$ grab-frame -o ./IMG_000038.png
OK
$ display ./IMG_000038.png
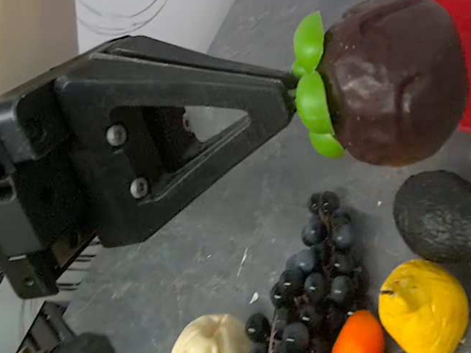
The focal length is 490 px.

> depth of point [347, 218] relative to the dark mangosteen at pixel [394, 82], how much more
0.266 meters
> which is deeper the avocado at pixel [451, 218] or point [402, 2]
the avocado at pixel [451, 218]
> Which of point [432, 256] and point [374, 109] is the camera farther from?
point [432, 256]
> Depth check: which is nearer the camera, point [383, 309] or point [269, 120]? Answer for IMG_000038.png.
point [269, 120]
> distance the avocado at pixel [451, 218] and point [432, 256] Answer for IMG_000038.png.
0.028 meters
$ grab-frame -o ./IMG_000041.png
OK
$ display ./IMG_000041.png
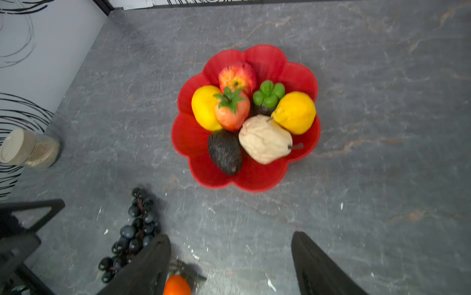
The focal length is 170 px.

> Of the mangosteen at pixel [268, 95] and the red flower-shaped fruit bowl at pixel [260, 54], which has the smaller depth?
the mangosteen
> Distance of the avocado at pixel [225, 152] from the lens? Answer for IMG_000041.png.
0.252 meters
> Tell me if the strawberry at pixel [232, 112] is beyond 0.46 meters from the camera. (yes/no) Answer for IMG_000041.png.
no
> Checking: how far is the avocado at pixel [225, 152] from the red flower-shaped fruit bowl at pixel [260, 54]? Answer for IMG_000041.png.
0.188 meters
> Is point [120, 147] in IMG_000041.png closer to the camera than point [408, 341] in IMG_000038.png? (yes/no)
no
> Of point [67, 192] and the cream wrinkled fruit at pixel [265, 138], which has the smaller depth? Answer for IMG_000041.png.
the cream wrinkled fruit at pixel [265, 138]
